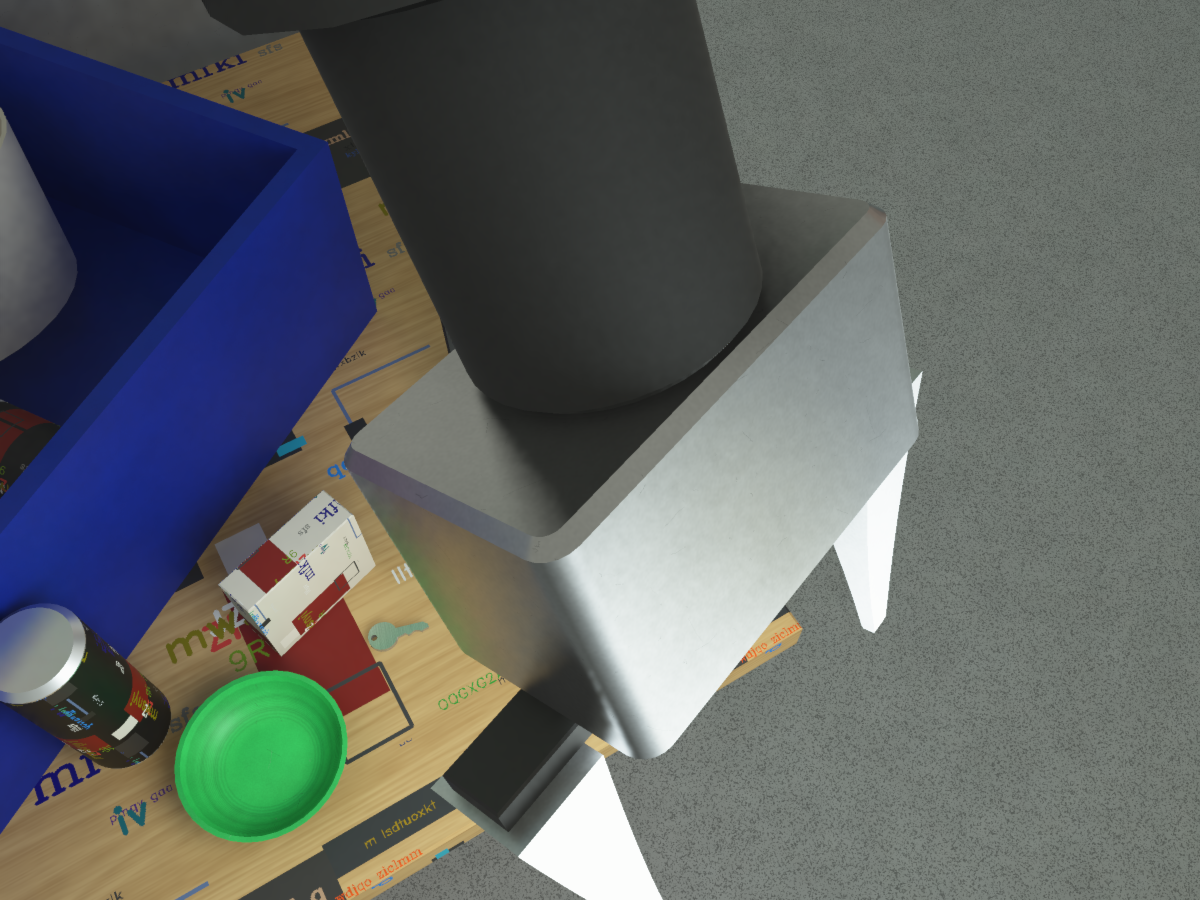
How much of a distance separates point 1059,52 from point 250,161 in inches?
65.88

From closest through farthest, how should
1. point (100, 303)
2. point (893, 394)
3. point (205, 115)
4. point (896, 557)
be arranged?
1. point (893, 394)
2. point (205, 115)
3. point (100, 303)
4. point (896, 557)

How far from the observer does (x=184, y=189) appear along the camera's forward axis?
0.768 meters

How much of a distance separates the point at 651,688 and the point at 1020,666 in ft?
4.206

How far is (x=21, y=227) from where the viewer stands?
712 mm

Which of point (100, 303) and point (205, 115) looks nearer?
point (205, 115)

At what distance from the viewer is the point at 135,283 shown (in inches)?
32.57

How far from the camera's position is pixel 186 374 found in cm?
62.4

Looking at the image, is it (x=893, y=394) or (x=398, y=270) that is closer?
(x=893, y=394)

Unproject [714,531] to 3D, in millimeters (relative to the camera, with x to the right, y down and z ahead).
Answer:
(19, 13, 175)

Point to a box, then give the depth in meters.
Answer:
(299, 572), 0.633 meters

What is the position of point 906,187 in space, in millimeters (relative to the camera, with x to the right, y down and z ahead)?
(496, -425, 1739)

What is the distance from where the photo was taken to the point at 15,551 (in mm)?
546

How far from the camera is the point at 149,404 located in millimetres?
603

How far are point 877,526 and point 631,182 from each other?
0.492 feet

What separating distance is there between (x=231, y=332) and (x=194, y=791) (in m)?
0.270

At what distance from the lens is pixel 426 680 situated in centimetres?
66.8

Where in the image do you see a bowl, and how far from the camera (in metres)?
(261, 756), 0.640 metres

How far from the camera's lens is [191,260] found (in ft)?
2.752
